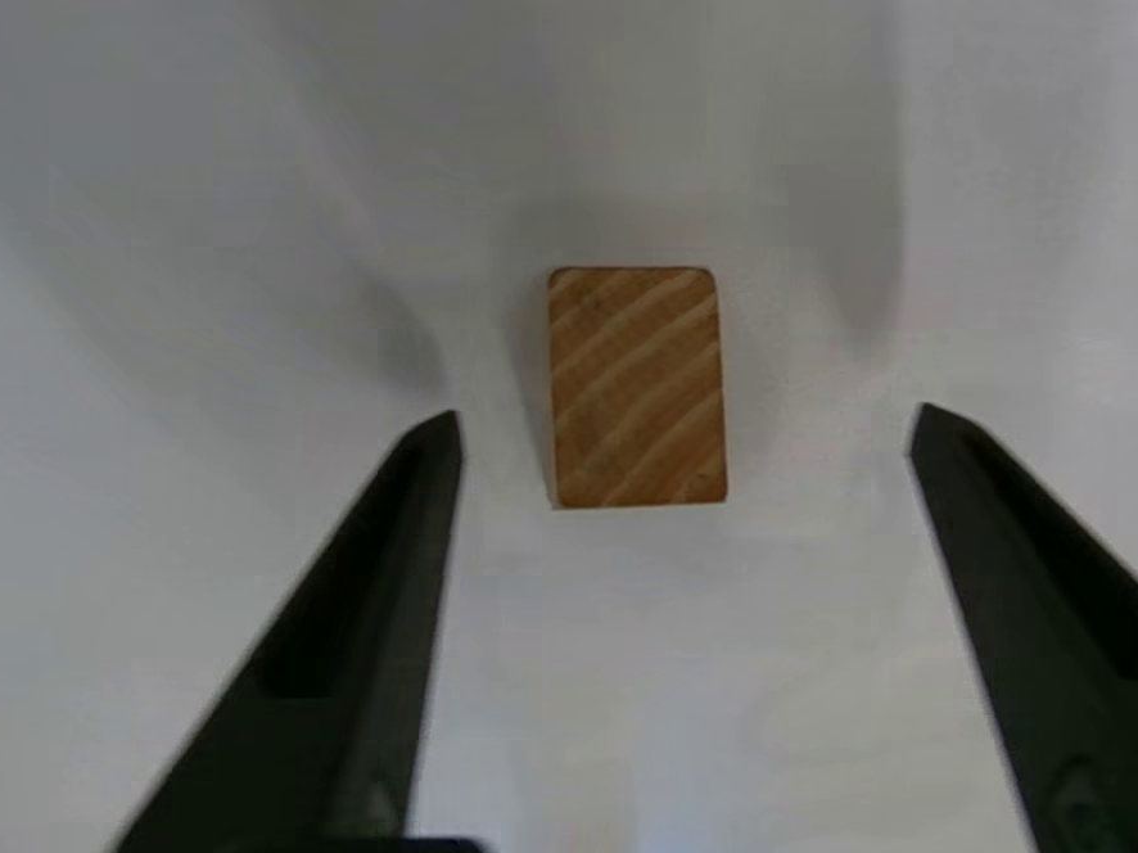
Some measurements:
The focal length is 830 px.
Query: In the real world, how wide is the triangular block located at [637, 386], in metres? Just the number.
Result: 0.026
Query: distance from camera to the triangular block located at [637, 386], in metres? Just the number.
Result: 0.122
